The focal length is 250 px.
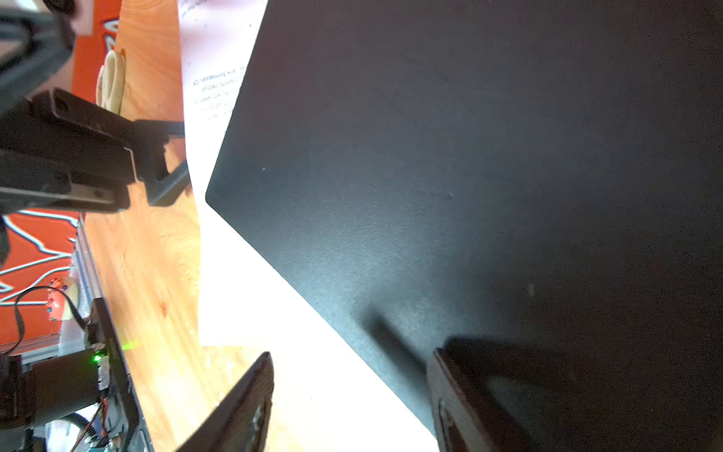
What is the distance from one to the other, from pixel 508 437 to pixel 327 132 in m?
0.127

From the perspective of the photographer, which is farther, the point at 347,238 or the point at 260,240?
the point at 260,240

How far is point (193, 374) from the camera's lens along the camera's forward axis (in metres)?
0.209

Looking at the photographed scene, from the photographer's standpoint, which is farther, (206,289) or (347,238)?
(206,289)

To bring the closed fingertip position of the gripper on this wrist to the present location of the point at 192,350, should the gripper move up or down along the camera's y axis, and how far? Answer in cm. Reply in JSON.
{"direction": "down", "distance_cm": 5.2}

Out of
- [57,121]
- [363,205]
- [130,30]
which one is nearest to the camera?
[363,205]

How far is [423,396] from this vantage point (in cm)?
10.0

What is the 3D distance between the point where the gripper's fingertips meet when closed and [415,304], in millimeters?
33

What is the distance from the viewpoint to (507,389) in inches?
3.31

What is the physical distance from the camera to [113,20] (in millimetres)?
395

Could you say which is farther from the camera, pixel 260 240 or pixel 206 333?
pixel 206 333

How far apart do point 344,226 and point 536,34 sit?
0.097 metres

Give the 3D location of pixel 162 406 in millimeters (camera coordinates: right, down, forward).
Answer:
(-180, 167, 239)

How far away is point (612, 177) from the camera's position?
7.2cm

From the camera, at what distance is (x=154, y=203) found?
0.654 feet

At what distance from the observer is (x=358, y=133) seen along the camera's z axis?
0.122m

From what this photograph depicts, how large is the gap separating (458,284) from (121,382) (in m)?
0.401

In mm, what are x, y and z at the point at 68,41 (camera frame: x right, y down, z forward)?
(-112, -65, 99)

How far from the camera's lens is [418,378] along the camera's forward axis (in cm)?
10.1

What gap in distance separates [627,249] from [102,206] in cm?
28.3

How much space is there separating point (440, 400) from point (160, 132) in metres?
0.247

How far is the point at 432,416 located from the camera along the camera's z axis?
94mm

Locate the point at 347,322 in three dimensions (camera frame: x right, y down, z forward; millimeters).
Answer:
(-3, 47, 122)

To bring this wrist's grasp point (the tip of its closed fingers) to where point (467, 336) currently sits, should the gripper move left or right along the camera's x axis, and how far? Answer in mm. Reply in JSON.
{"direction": "right", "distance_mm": 42}

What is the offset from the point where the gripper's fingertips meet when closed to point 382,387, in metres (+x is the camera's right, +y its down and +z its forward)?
(0.014, 0.020, 0.018)

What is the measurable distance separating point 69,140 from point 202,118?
79mm

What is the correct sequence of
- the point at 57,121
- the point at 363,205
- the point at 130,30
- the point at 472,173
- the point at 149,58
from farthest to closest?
the point at 130,30 → the point at 149,58 → the point at 57,121 → the point at 363,205 → the point at 472,173
